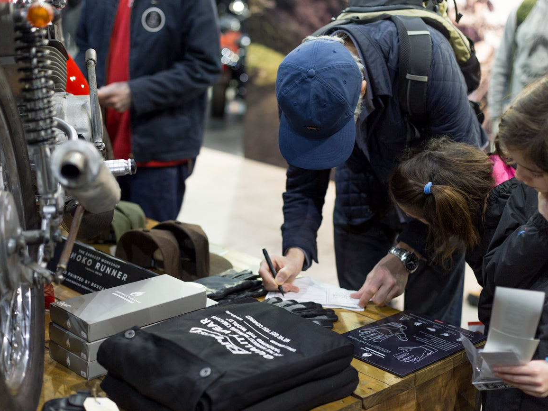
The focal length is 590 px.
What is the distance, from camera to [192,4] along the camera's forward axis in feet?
8.26

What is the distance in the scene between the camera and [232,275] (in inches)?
68.6

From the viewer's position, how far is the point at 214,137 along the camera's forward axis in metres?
8.47

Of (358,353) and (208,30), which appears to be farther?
(208,30)

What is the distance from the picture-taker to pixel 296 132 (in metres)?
1.61

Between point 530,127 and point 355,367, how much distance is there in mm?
616

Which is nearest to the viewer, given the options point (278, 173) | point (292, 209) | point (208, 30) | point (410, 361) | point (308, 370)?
point (308, 370)

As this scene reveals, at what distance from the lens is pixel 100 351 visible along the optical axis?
1.13 meters

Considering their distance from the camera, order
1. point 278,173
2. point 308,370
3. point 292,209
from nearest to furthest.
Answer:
point 308,370
point 292,209
point 278,173

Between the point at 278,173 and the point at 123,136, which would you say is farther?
the point at 278,173

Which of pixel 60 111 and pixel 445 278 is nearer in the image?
pixel 60 111

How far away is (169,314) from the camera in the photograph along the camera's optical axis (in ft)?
4.36

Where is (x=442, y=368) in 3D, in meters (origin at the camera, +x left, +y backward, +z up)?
(-0.38, -1.33, -0.37)

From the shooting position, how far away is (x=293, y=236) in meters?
1.84

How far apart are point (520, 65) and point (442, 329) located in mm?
1855

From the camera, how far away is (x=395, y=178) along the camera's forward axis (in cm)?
158

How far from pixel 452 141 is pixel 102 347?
1045 millimetres

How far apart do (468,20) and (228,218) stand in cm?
244

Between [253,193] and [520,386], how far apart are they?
4653 millimetres

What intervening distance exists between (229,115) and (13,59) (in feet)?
30.7

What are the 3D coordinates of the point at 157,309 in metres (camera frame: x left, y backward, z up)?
(0.26, -1.30, -0.23)

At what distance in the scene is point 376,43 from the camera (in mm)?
1623

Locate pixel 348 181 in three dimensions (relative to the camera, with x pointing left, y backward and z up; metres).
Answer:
(-0.25, -2.02, 0.08)
